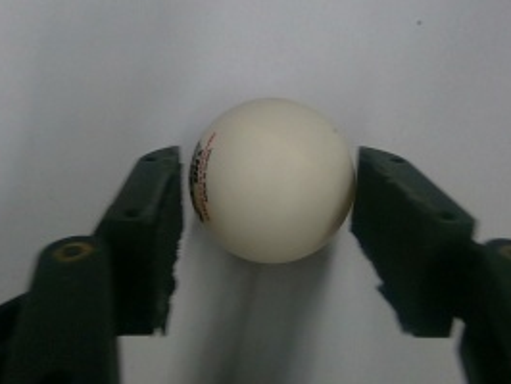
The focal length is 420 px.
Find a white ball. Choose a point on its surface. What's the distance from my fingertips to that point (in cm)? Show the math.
Where the fingertips would meet: pixel (268, 181), depth ≈ 11.4 cm
White ball: pixel (269, 168), depth ≈ 7.6 cm
Ahead = object depth − fingertip depth = 7.6 − 11.4 = -3.8 cm
Right of the fingertips ≈ -0.3 cm
Down from the fingertips ≈ -0.5 cm
Distance = √(ahead² + right² + down²) = √((-3.8)² + (-0.3)² + (-0.5)²) = 3.8 cm
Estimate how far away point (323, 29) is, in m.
0.131
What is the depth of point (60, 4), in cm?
13.7
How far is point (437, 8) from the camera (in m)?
0.131
